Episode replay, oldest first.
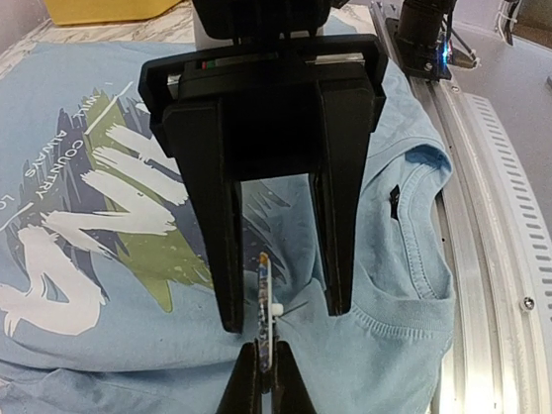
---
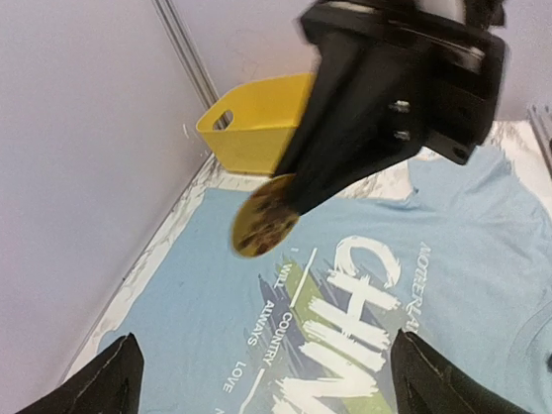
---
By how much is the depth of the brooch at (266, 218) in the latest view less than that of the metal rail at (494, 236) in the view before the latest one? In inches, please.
3.1 in

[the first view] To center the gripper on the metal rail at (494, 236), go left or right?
Right

